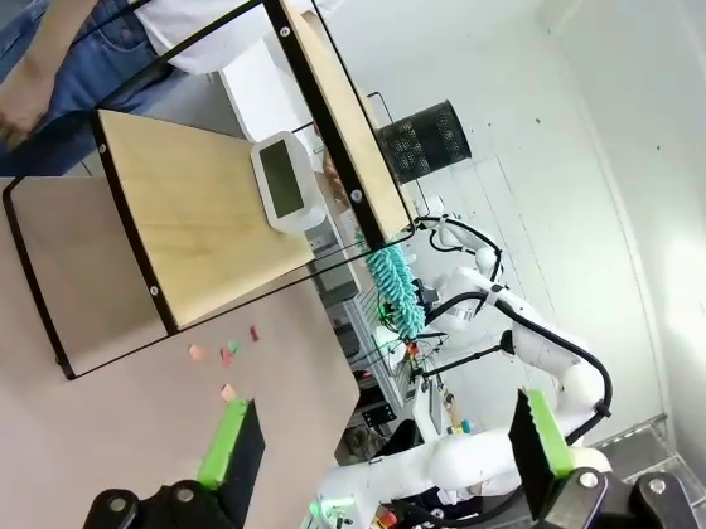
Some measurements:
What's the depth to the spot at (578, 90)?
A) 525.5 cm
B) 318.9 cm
B
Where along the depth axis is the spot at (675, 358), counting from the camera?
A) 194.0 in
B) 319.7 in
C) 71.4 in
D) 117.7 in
D
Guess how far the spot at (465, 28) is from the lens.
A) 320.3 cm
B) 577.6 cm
A
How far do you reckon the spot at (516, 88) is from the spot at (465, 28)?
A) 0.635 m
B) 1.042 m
A
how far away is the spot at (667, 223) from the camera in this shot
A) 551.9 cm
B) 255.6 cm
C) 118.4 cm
B
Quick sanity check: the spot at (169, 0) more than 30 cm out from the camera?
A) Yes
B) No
A
